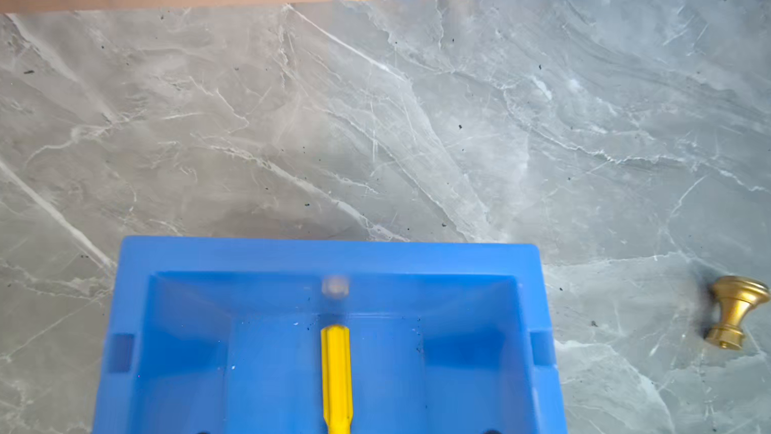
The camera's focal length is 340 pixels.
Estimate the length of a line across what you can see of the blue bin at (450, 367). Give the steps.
True span ≈ 15.5 cm
Edge pixels: (97, 400), (563, 410)
Apparent span = √((563 - 97)² + (410 - 400)²) = 466 px
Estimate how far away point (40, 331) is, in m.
0.208
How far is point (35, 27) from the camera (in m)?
0.259
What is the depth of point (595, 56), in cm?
31.6
